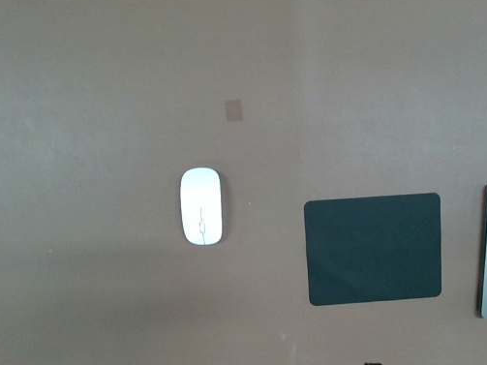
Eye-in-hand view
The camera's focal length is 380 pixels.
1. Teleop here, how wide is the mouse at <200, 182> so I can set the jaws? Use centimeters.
Close to 5.9 cm.
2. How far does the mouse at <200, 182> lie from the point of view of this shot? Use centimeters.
That's 54.8 cm.
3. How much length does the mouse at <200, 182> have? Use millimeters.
Around 113 mm long.
